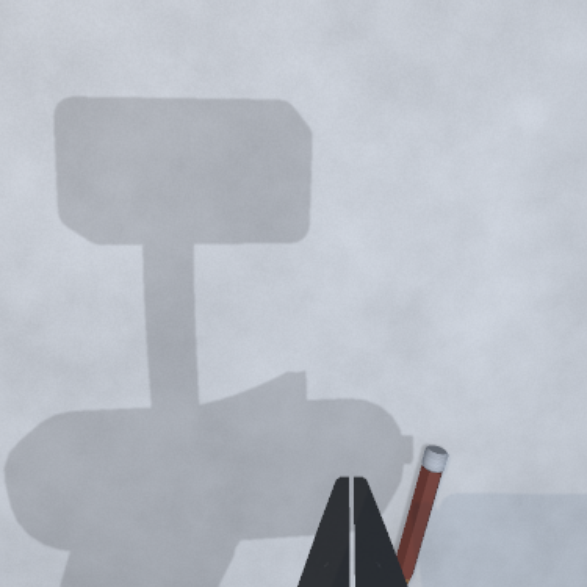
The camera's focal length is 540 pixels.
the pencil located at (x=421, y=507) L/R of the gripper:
right
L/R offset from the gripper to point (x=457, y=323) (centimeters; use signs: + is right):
5
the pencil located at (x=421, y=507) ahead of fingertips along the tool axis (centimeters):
8
